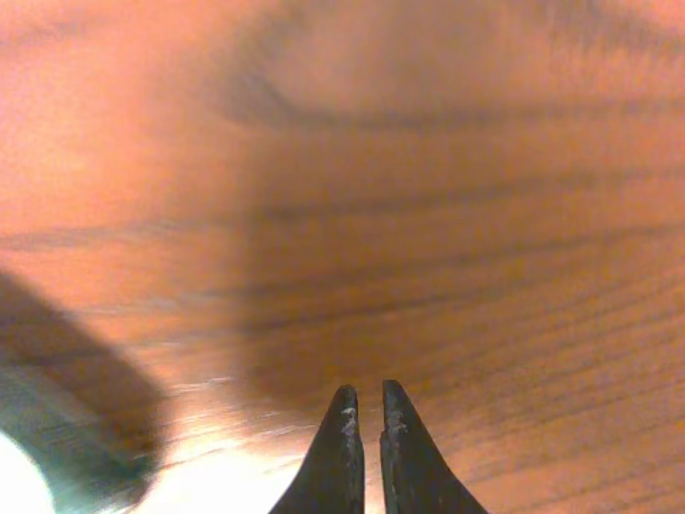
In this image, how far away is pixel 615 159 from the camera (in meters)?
0.14

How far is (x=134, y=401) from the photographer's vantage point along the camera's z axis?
0.13 meters

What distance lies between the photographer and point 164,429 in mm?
126

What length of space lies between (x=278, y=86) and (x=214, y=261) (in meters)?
0.05

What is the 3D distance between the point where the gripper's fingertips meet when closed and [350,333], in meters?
0.04

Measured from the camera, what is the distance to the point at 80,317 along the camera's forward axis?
0.13 meters

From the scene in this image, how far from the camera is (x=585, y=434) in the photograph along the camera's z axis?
13.1 centimetres

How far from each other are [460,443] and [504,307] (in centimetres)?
4.0

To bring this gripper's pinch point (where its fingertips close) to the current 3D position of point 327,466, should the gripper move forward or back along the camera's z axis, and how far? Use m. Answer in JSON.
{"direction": "back", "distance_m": 0.031}

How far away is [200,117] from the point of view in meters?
0.13

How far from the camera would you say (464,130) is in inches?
5.32

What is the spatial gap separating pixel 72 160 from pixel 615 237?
158 millimetres

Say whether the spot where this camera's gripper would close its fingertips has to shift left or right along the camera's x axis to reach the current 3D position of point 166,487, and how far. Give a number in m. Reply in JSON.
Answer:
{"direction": "left", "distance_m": 0.050}

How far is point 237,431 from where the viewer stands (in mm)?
127

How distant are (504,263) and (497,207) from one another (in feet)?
0.05

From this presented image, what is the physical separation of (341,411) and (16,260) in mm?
103

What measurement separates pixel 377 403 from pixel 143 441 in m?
0.08

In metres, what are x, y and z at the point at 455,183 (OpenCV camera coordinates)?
(0.033, -0.021, 0.134)

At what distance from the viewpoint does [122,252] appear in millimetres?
129

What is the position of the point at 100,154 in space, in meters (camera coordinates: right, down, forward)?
(-0.067, -0.028, 0.130)

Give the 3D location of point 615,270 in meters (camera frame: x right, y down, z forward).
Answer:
(0.081, 0.004, 0.134)

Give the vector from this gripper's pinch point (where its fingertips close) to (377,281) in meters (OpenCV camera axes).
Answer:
(0.007, -0.027, 0.036)
